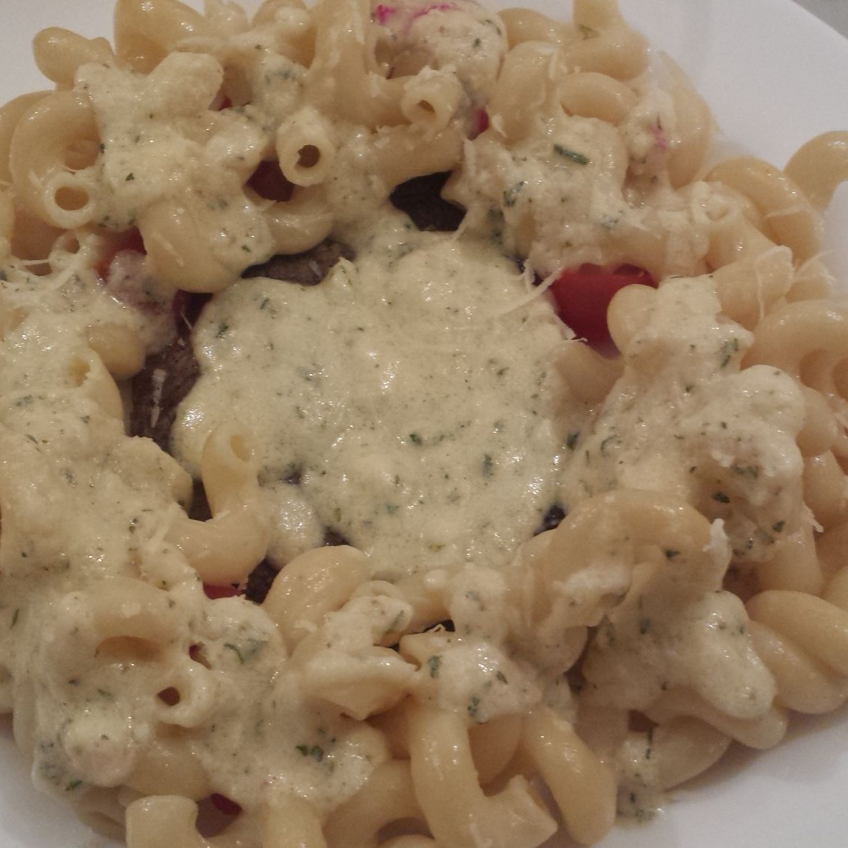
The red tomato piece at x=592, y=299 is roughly 1.7 cm across.
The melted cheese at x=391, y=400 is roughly 7.0 cm across.
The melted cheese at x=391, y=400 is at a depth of 27.9 cm.
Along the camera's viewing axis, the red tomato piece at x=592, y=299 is 29.0 cm out.
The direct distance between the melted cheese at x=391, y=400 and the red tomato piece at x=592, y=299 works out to 4.5 cm.
